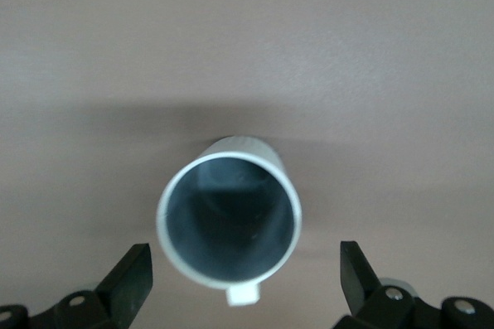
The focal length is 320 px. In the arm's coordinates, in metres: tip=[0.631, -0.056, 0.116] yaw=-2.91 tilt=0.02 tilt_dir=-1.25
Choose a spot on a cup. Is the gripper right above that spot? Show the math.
Cup: at (229, 215)
Where the gripper would land: (253, 188)
Gap right in the picture ≈ -0.021 m
Gap up in the picture ≈ -0.023 m
Picture right, in the arm's axes = (cos(yaw), sin(yaw)) = (cos(-2.91), sin(-2.91)) = (-0.973, -0.230)
Picture up, in the arm's axes = (-sin(yaw), cos(yaw)) = (0.230, -0.973)
Move = gap right * picture right + gap up * picture up = -0.021 * (-0.973, -0.230) + (-0.023) * (0.230, -0.973) = (0.015, 0.027) m
Target = tip + move = (0.631, -0.056) + (0.015, 0.027) = (0.646, -0.029) m
Length of the move = sqrt(0.015^2 + 0.027^2) = 0.031 m
Lined up (within 0.02 m)? 0.031 >= 0.02, so no
